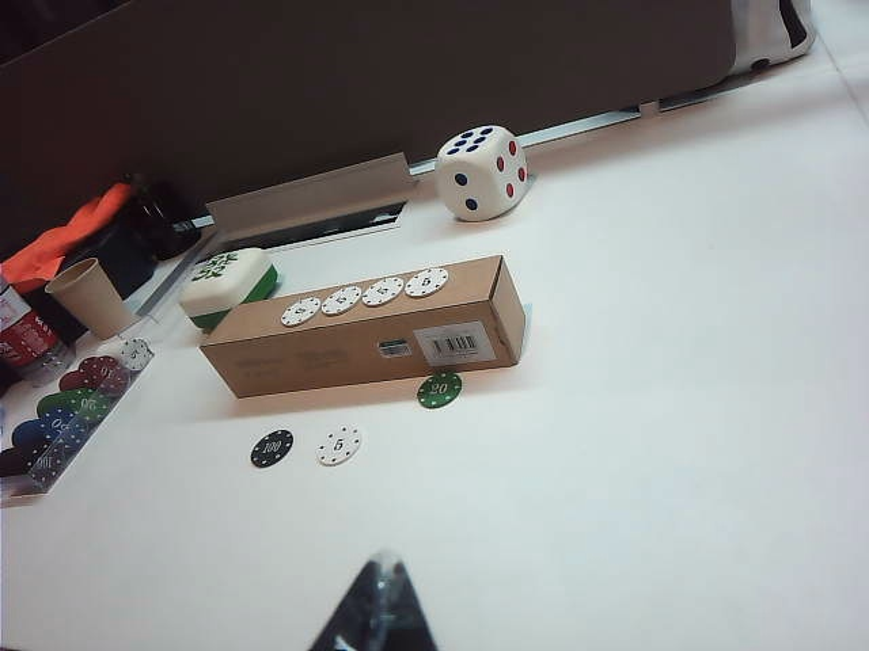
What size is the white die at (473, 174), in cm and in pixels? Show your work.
True size ~ 10.8 cm
Edges: (437, 182), (526, 164)
Apparent size = sqrt((526 - 437)**2 + (182 - 164)**2) = 91 px
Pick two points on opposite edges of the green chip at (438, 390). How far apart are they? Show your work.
True size ~ 3.8 cm
Edges: (419, 402), (459, 378)
Apparent size = sqrt((459 - 419)**2 + (402 - 378)**2) = 47 px
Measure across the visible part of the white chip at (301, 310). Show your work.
True size ~ 3.9 cm
Edges: (282, 323), (319, 299)
Apparent size = sqrt((319 - 282)**2 + (323 - 299)**2) = 44 px
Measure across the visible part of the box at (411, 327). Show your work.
True size ~ 29.7 cm
Edges: (214, 364), (522, 307)
Apparent size = sqrt((522 - 214)**2 + (364 - 307)**2) = 313 px
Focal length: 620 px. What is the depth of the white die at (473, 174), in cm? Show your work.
Depth = focal length * true size / apparent size = 620 * 10.8 / 91 = 73.6 cm
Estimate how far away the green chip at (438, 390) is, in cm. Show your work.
Depth = focal length * true size / apparent size = 620 * 3.8 / 47 = 50.1 cm
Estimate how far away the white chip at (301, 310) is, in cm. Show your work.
Depth = focal length * true size / apparent size = 620 * 3.9 / 44 = 55.0 cm
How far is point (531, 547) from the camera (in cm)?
36.3
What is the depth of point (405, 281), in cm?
52.7
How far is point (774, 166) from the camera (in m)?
0.582
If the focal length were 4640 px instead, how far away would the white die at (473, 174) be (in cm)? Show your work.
Depth = focal length * true size / apparent size = 4640 * 10.8 / 91 = 550.7 cm
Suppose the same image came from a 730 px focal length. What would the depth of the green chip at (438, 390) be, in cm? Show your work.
Depth = focal length * true size / apparent size = 730 * 3.8 / 47 = 59.0 cm
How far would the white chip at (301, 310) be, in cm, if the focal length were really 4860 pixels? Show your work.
Depth = focal length * true size / apparent size = 4860 * 3.9 / 44 = 430.8 cm
